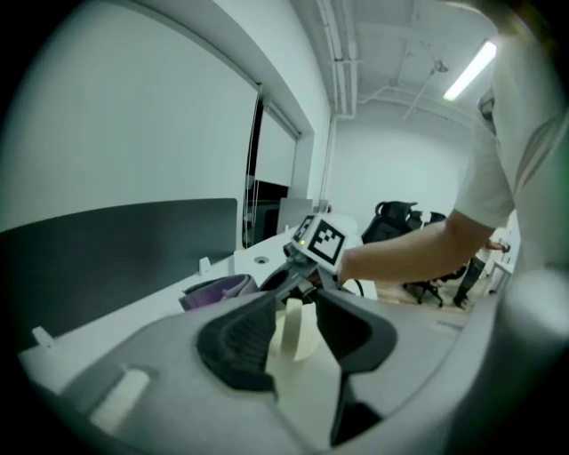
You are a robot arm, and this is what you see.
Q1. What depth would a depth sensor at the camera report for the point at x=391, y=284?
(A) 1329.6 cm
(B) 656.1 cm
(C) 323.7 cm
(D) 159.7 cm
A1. (D) 159.7 cm

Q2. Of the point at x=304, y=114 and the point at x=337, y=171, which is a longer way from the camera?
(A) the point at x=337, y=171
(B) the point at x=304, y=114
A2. (A) the point at x=337, y=171

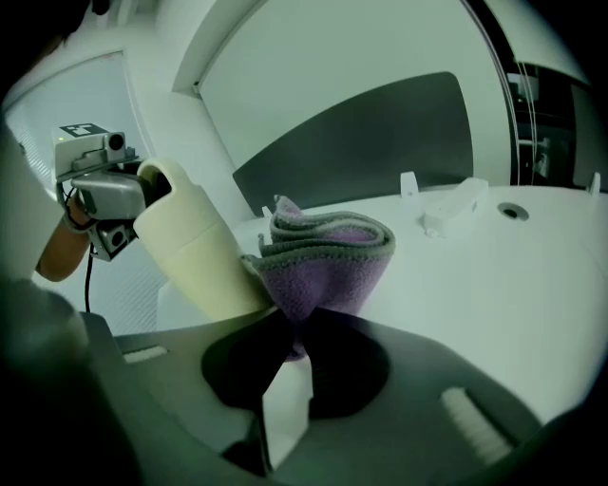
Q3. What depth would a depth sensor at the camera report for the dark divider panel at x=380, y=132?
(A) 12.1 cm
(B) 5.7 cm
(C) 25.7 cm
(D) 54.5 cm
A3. (C) 25.7 cm

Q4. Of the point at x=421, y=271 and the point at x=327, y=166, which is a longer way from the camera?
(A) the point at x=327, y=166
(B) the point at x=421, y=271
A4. (A) the point at x=327, y=166

